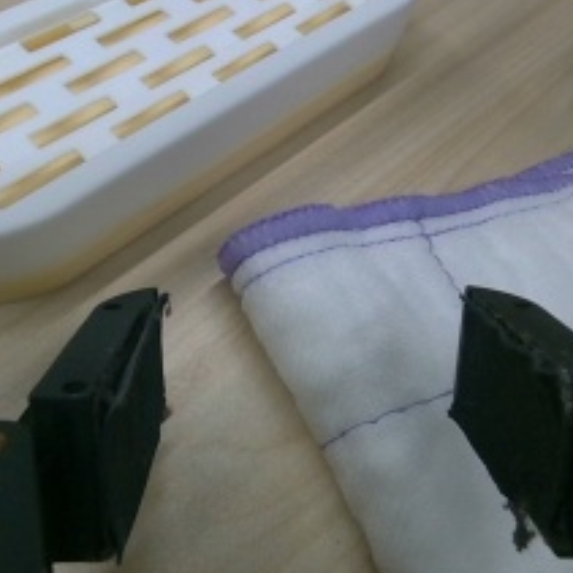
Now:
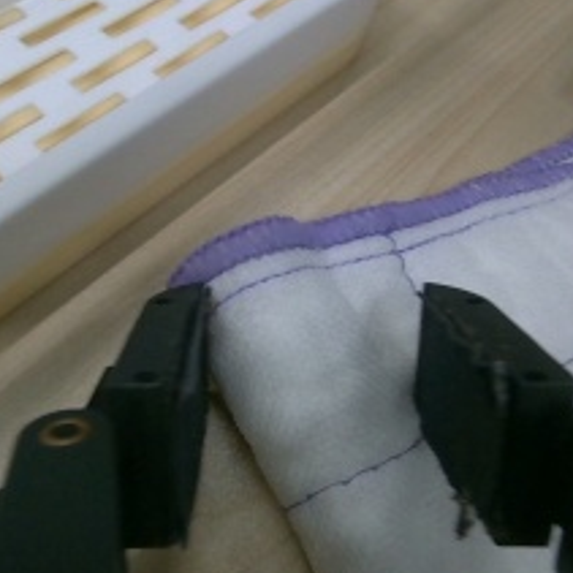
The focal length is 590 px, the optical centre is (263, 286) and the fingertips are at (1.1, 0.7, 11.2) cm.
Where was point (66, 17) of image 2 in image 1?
[135, 23]
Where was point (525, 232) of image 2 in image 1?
[535, 227]
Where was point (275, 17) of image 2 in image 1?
[318, 34]
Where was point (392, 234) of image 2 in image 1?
[421, 221]
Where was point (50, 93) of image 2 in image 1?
[123, 88]
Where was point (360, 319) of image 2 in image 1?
[390, 287]
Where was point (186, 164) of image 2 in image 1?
[237, 155]
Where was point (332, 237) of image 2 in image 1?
[370, 220]
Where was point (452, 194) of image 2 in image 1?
[470, 192]
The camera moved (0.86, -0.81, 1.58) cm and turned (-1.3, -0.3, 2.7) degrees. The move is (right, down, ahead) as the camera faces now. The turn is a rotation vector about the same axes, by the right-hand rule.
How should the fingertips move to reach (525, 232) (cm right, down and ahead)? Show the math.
Same point in image 1: (535, 227)
Lens distortion: small
With the camera's turn undone = (535, 227) rotated by (1.3, 0.3, -2.7) degrees = (536, 200)
Disparity in y = 200 − 232 = -32 px
Pixels from centre = 200 − 286 = -86 px
Depth = (focal length × move down − pixels from centre × move ahead) / disparity = (590 × (-0.81) − (-86) × 1.58) / (-32) = (-477.9 − (-135.88)) / (-32) = -342.02 / (-32) = 10.7 cm
Right of the camera = (x − centre x) × depth / focal length = (525 − 263) × 10.7 / 590 = 4.8 cm
Down from the camera = (y − centre y) × depth / focal length = (232 − 286) × 10.7 / 590 = -1.0 cm
Offset = (right, down, depth) − fingertips = (4.8, -1.0, 10.7) − (1.1, 0.7, 11.2) = (3.7, -1.7, -0.5) cm
Would closing now pinch that exact spot? maybe
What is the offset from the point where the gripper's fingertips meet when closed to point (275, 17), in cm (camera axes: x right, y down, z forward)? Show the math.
Same point in image 1: (318, 34)
Lens distortion: small
With the camera's turn undone = (318, 34) rotated by (1.3, 0.3, -2.7) degrees = (309, 15)
Disparity in x = 309 − 275 = 34 px
Pixels from centre = 309 − 263 = 46 px
Depth = (focal length × move right − pixels from centre × move ahead) / disparity = (590 × 0.86 − 46 × 1.58) / 34 = (507.4 − 72.68) / 34 = 434.72 / 34 = 12.8 cm
Right of the camera = (x − centre x) × depth / focal length = (275 − 263) × 12.8 / 590 = 0.3 cm
Down from the camera = (y − centre y) × depth / focal length = (17 − 286) × 12.8 / 590 = -5.8 cm
Offset = (right, down, depth) − fingertips = (0.3, -5.8, 12.8) − (1.1, 0.7, 11.2) = (-0.8, -6.5, 1.6) cm
Would closing now pinch that exact spot? no
